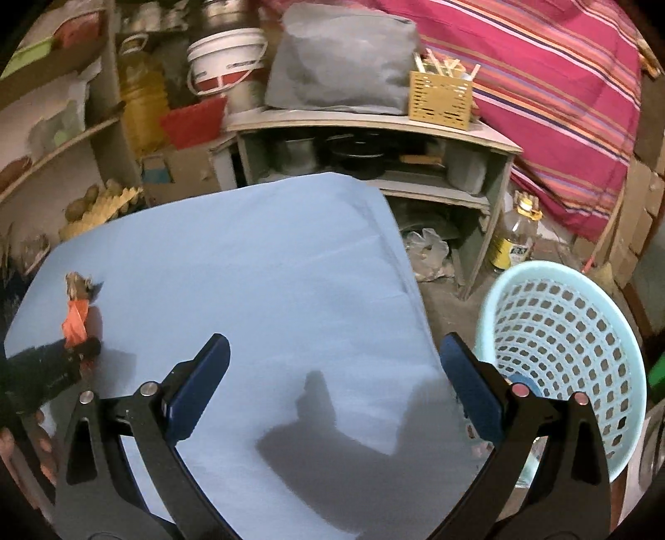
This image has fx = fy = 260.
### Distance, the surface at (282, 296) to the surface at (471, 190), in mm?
Approximately 649 millimeters.

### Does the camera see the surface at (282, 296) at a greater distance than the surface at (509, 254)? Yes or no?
No.

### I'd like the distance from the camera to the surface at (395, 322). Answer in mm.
Approximately 198 millimeters.

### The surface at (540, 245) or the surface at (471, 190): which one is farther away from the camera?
The surface at (540, 245).

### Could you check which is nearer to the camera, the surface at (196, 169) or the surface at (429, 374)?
The surface at (429, 374).

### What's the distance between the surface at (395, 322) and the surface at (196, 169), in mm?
Approximately 633 millimeters.

